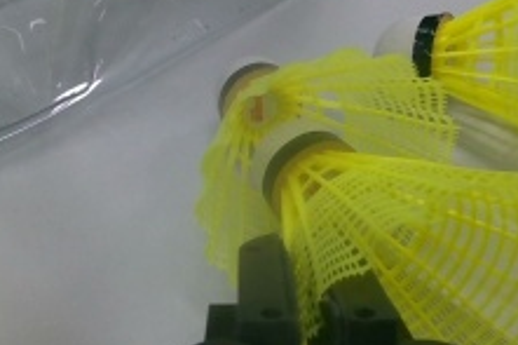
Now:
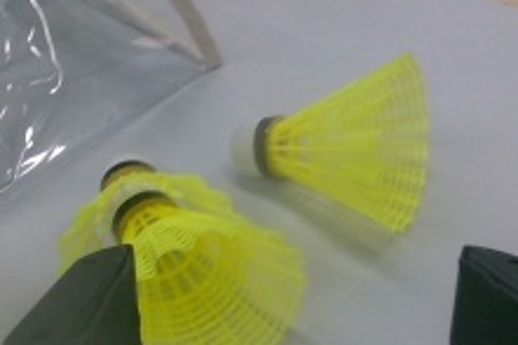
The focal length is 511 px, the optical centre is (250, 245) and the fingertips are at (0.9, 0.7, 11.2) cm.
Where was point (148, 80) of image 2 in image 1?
out of view
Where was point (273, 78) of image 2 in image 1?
out of view
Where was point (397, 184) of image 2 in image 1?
out of view
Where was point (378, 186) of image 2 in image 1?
out of view
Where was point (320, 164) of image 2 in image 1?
[507, 82]
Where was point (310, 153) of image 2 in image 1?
[493, 66]
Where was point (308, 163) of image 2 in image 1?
[489, 79]
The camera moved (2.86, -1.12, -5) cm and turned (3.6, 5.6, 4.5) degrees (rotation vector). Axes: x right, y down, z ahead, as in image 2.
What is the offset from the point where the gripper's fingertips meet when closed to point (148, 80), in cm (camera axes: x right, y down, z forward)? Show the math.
Same point in image 1: out of view, so can't triangulate
Depth by eye ≈ 29.2 cm
Right of the camera = (x - centre x) * depth / focal length = (148 - 250) * 29.2 / 511 = -5.8 cm
Down from the camera = (y - centre y) * depth / focal length = (80 - 245) * 29.2 / 511 = -9.4 cm
From the fingertips = (right, down, depth) - fingertips = (-5.8, -9.4, 29.2) - (0.9, 0.7, 11.2) = (-6.7, -10.1, 18.0) cm
Between the fingers? no
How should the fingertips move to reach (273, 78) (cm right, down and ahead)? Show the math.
Same point in image 1: out of view, so can't triangulate
Depth by eye ≈ 28.2 cm
Right of the camera = (x - centre x) * depth / focal length = (273 - 250) * 28.2 / 511 = 1.3 cm
Down from the camera = (y - centre y) * depth / focal length = (78 - 245) * 28.2 / 511 = -9.2 cm
From the fingertips = (right, down, depth) - fingertips = (1.3, -9.2, 28.2) - (0.9, 0.7, 11.2) = (0.4, -9.9, 17.0) cm
Between the fingers? no
